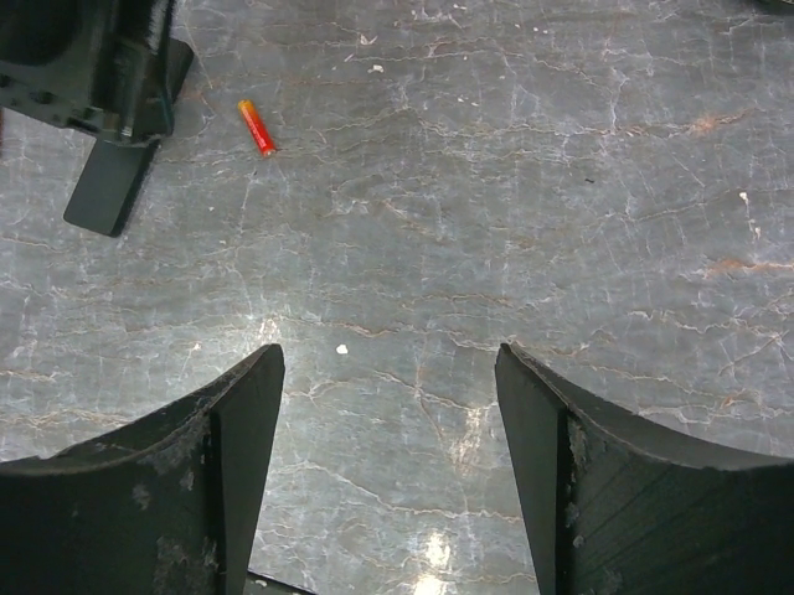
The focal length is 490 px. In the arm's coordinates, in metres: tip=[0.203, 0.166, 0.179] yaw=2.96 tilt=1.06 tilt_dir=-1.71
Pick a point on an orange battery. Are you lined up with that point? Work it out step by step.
Orange battery: pixel (246, 108)
Spot straight below the gripper: (407, 371)
Error right in the picture ~ -0.111 m
Error up in the picture ~ 0.183 m
Picture right, in the arm's axes = (cos(yaw), sin(yaw)) = (cos(2.96), sin(2.96)) = (-0.984, 0.181)
Picture up, in the arm's axes = (-sin(yaw), cos(yaw)) = (-0.181, -0.984)
Move = error right * picture right + error up * picture up = -0.111 * (-0.984, 0.181) + 0.183 * (-0.181, -0.984) = (0.076, -0.200) m
New position = tip + move = (0.203, 0.166) + (0.076, -0.200) = (0.279, -0.034) m
Length of the move = sqrt(0.076**2 + (-0.200)**2) = 0.214 m
Lined up (within 0.02 m)? 0.214 >= 0.02, so no
